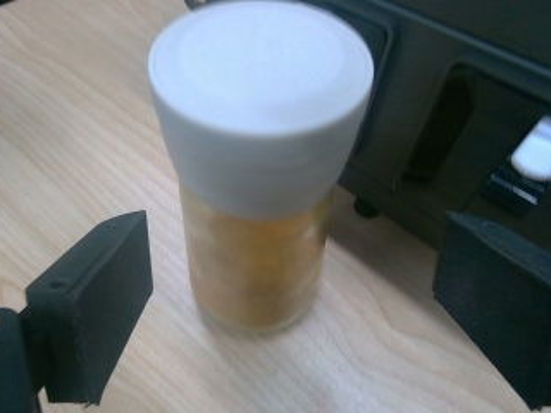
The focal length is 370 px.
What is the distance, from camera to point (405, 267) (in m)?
0.20

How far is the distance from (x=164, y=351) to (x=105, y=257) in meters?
0.11

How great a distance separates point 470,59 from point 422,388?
0.443 ft

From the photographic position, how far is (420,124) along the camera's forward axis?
15.5 centimetres

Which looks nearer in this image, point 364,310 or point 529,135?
point 529,135

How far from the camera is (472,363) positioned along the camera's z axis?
0.570 ft

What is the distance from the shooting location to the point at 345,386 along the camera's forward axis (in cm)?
16.6

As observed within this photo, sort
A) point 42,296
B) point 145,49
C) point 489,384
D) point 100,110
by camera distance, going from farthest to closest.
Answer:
point 145,49
point 100,110
point 489,384
point 42,296

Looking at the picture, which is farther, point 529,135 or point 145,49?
point 145,49

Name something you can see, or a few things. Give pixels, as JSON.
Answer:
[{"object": "white-capped spice jar", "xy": [260, 172]}]

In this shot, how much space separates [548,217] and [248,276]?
11.5cm

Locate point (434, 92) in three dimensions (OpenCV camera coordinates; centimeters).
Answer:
(5.9, -4.3, 14.2)

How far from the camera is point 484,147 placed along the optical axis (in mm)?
141

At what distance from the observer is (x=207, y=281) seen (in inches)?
6.26

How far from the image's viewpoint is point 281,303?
161mm

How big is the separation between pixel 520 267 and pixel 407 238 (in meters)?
0.14

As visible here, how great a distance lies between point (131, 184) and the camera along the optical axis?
0.22 metres

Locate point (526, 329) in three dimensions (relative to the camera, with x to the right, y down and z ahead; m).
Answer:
(0.047, 0.023, 0.073)
